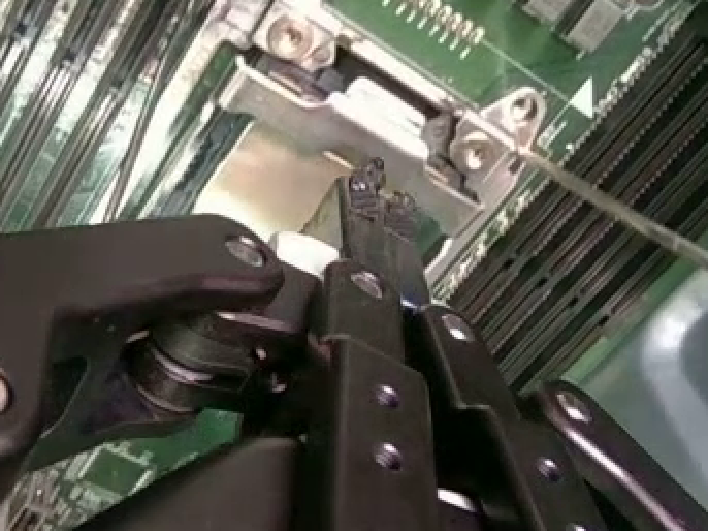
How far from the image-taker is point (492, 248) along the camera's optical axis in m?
0.19

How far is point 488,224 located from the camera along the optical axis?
189 millimetres

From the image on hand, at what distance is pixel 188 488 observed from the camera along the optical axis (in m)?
0.08

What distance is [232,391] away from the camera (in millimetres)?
113

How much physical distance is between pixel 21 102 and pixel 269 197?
0.176ft

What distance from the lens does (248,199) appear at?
17.2cm

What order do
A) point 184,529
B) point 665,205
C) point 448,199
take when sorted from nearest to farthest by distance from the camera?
point 184,529, point 448,199, point 665,205

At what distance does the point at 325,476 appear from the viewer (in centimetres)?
7.8

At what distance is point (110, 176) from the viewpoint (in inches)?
6.76

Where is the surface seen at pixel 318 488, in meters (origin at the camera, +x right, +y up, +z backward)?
(-0.003, -0.021, -0.078)

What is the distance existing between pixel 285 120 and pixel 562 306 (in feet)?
0.28

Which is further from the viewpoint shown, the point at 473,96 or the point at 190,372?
the point at 473,96

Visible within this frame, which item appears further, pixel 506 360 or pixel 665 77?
pixel 506 360

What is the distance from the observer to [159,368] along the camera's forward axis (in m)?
0.11

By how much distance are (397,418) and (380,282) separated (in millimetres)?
40

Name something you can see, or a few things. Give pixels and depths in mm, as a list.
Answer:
- thin metal lever (676, 244): 131 mm
- silver cpu cover (302, 129): 159 mm

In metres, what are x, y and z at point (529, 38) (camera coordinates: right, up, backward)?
(0.035, 0.046, -0.168)
